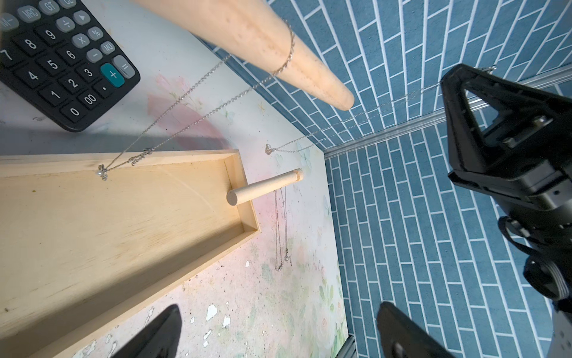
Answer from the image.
(1) Which direction and how far sideways to align the fingertips with the black desk calculator? (Unit: centimeters)
Solution: Left: 21.3 cm
(2) Camera distance of the black desk calculator? (Unit: centimeters)
Solution: 19.9 cm
